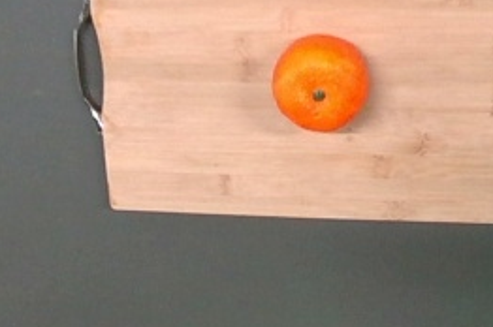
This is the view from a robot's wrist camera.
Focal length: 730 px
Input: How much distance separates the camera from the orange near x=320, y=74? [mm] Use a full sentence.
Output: Relative to the camera, the orange near x=320, y=74 sits at a depth of 485 millimeters.
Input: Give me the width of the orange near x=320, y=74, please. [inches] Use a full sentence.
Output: The width across the orange near x=320, y=74 works out to 2.6 inches.
